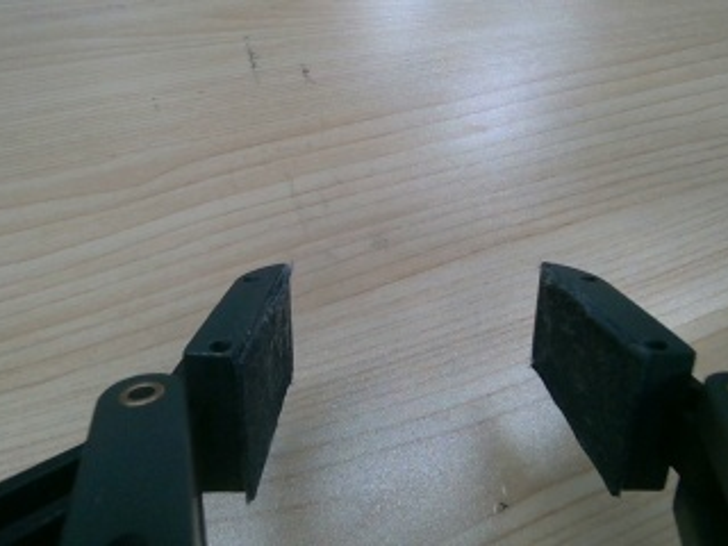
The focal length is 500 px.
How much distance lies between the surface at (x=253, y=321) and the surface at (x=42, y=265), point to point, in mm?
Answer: 114 mm
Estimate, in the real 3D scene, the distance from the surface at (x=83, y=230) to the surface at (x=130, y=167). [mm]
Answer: 32 mm
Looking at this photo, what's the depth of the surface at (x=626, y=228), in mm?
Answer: 162 mm
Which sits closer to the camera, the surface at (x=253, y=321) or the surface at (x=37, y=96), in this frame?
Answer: The surface at (x=253, y=321)
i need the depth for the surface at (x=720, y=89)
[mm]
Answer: 208 mm
